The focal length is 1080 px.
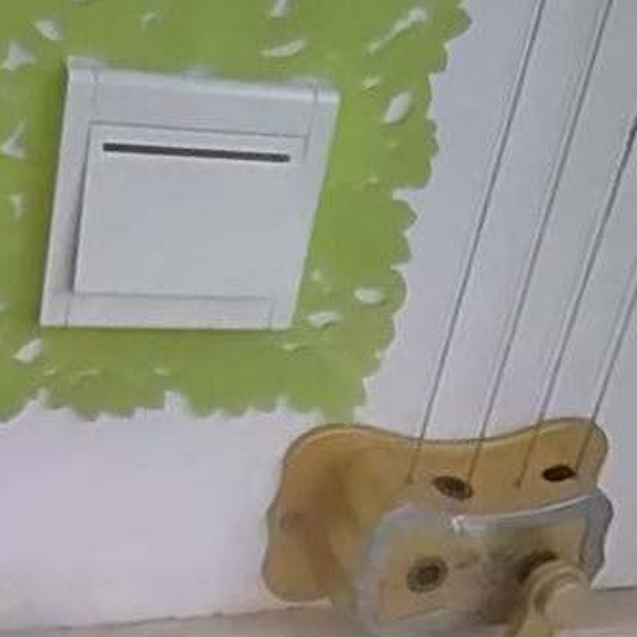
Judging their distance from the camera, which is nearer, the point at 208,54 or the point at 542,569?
the point at 208,54

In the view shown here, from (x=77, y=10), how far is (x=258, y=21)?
0.181 ft

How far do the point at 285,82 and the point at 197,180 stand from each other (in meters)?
0.040

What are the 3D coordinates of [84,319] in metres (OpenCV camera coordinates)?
(-0.074, 0.000, 0.336)

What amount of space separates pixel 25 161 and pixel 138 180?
0.112 ft

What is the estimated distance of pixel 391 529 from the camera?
384 mm

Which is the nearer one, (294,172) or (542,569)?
(294,172)

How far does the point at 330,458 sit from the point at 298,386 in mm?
38

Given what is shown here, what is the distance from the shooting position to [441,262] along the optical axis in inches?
15.22

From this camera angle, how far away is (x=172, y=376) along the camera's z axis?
0.367 meters

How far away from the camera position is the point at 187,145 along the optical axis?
32.2cm

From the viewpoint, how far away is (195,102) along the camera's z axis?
0.317m

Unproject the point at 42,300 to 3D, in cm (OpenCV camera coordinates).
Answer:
(-8.6, -0.6, 33.0)

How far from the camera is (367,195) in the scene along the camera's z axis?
361mm

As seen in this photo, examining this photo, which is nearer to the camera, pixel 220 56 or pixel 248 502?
pixel 220 56

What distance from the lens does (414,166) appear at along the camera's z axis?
1.190ft

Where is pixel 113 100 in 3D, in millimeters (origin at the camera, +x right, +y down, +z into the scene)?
(-60, -64, 308)

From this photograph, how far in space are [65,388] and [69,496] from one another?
0.169 m

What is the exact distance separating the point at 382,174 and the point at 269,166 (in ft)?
0.143

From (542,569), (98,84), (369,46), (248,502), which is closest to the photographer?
(98,84)

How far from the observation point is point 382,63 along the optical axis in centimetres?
34.1

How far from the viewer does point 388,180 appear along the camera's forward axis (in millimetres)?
361

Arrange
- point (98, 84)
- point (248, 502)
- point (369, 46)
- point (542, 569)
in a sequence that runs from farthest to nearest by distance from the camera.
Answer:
point (248, 502)
point (542, 569)
point (369, 46)
point (98, 84)
